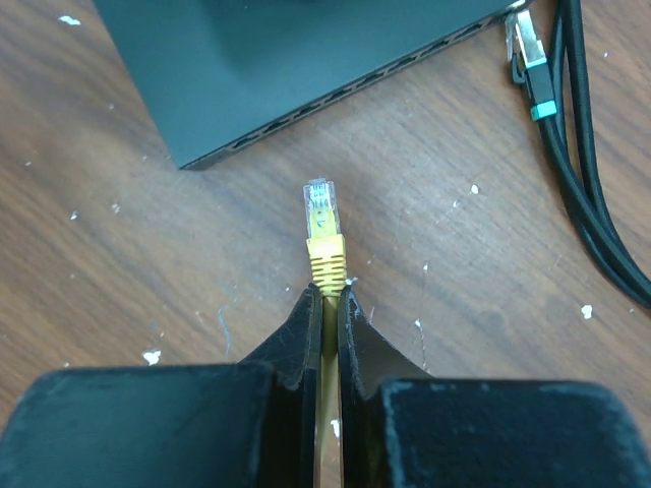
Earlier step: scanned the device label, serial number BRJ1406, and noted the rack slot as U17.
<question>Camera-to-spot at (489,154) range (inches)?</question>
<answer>7.2 in.</answer>
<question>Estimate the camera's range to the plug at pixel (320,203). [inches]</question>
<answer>5.7 in.</answer>
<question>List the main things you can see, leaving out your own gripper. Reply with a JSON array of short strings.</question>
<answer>["network cable with a clear plug", "black cable with a metal plug", "dark box with vents along its side", "wooden surface"]</answer>
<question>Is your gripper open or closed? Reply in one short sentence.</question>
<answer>The gripper is closed on the cable.</answer>
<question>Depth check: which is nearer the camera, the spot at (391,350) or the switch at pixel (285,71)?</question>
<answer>The spot at (391,350).</answer>
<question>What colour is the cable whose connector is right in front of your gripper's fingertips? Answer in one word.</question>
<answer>Yellow</answer>
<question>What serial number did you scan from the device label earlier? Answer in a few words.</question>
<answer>Serial number BRJ1406</answer>
